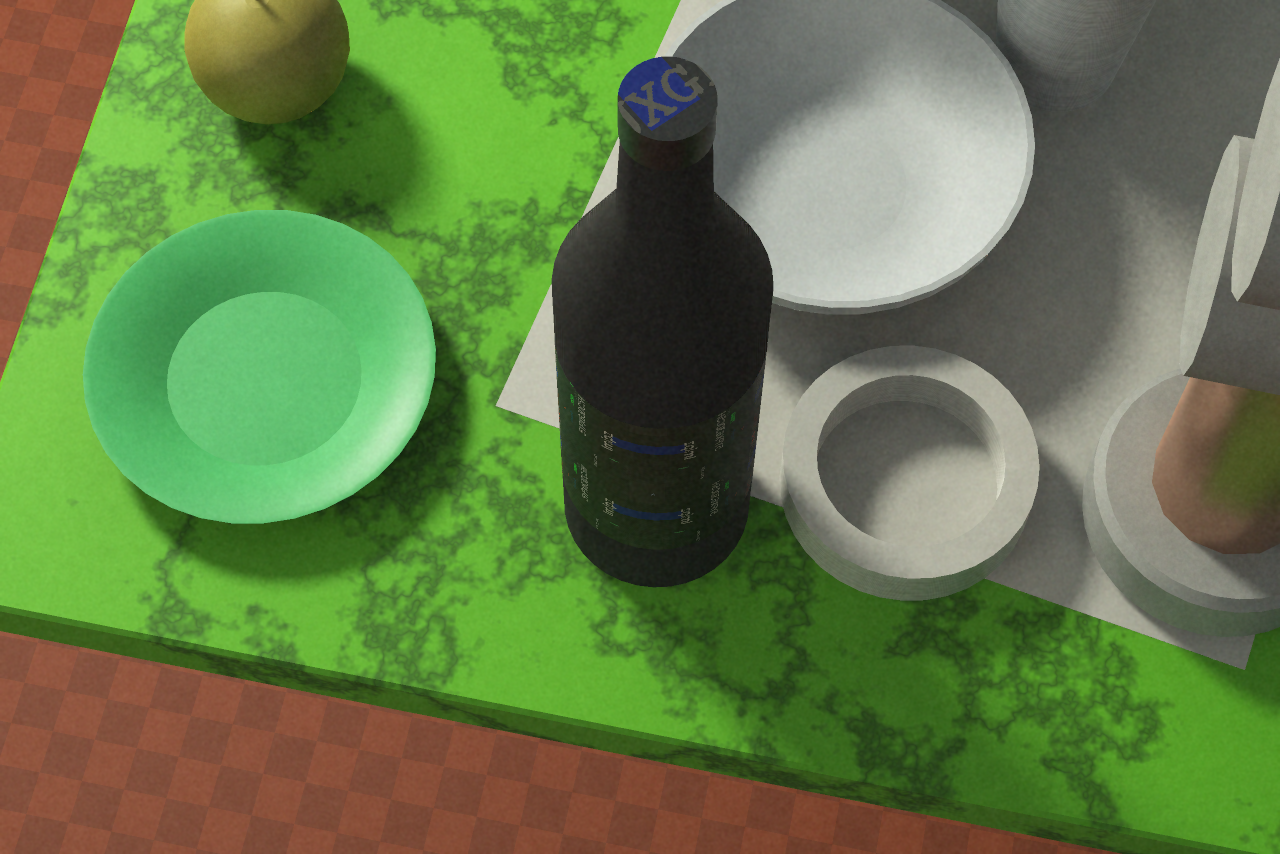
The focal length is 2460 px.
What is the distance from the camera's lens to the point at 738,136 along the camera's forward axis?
1078mm

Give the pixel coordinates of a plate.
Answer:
(259, 366)

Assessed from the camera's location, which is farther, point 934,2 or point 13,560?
point 934,2

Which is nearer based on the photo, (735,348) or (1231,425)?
(735,348)

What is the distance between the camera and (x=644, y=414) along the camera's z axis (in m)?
0.847

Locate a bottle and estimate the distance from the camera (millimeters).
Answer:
(660, 344), 813 millimeters

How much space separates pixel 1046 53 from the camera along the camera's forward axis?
1044mm

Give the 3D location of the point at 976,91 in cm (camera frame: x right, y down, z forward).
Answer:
(14.6, -14.5, 106.5)

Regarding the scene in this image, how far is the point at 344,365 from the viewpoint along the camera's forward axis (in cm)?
103.0

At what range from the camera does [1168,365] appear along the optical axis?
3.399 ft

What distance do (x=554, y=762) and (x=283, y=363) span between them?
34.83 inches

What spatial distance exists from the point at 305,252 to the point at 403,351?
0.065 meters

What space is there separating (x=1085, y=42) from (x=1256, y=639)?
25.7cm

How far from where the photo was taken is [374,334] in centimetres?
103.1

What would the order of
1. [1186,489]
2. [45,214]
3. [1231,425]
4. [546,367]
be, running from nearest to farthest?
[1231,425], [1186,489], [546,367], [45,214]

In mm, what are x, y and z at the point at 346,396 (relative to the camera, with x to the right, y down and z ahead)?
(-122, -13, 1024)

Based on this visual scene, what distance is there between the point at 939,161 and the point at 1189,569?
0.221m

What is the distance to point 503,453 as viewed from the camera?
101.7 cm

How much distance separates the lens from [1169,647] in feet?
3.222
